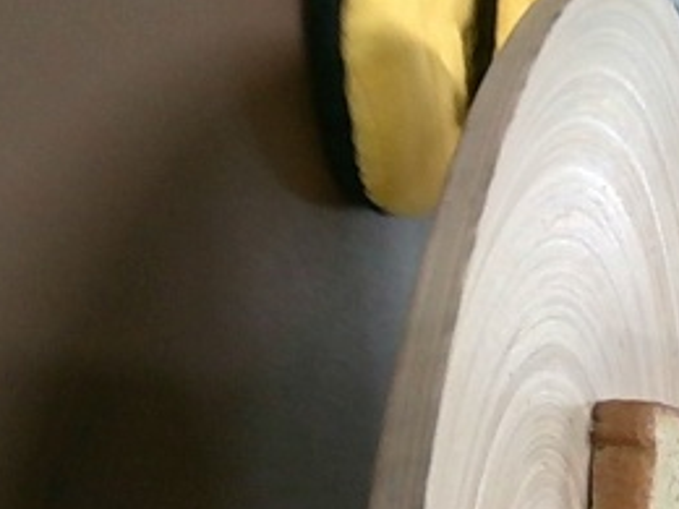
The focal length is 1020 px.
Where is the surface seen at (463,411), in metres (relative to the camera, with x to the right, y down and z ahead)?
(0.023, 0.029, 0.182)

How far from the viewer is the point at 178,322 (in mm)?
198

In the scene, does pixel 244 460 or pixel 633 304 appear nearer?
pixel 244 460

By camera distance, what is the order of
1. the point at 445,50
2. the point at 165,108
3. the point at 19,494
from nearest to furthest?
the point at 19,494, the point at 165,108, the point at 445,50

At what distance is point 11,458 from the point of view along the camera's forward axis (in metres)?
0.157

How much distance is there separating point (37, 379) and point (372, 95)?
11.3 centimetres

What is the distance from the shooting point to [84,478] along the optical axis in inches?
6.81

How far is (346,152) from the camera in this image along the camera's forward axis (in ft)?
0.826

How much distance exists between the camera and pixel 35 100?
16.3cm

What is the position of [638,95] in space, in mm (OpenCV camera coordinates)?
(74, -39, 249)

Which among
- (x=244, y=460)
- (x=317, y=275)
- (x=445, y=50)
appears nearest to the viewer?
(x=244, y=460)

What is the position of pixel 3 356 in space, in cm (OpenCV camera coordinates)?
(-5.0, 1.6, 15.7)

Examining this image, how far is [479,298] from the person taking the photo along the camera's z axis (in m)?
0.186

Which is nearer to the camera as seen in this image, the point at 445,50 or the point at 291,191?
the point at 291,191

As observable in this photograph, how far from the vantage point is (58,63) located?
0.550ft

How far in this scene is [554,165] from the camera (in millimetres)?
213

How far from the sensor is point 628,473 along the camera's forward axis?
0.248 metres

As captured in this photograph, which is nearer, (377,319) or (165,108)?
(165,108)

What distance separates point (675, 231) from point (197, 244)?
0.481 feet

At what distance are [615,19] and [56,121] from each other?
122mm

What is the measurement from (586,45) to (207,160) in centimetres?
8.1

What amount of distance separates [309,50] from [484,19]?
0.087 m

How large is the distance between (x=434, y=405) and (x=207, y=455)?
9.8 centimetres
